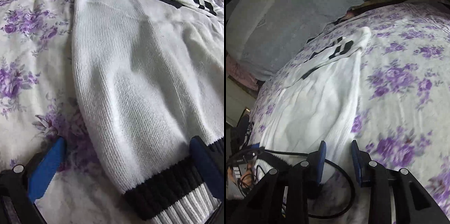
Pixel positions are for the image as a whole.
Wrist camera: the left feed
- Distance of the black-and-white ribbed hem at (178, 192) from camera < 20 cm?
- Yes
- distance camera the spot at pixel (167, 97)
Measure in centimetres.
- 12.1 cm
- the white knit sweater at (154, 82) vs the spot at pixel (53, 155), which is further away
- The white knit sweater at (154, 82)
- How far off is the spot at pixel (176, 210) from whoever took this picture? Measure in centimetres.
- 8.2 cm
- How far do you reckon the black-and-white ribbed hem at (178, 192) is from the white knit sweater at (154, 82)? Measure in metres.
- 0.093 m
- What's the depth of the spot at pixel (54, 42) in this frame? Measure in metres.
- 0.141 m
